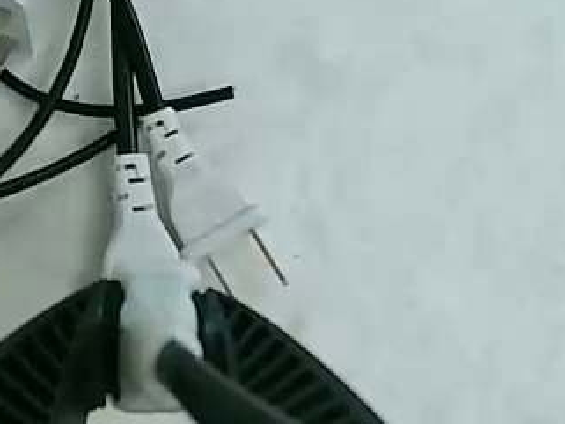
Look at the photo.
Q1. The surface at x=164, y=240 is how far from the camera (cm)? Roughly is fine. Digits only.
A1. 20

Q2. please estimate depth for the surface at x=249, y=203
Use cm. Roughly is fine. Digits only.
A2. 20

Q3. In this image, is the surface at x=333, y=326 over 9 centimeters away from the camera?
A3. yes

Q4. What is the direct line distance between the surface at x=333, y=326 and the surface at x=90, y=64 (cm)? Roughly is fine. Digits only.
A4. 10

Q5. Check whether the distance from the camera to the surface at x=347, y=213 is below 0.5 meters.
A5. yes

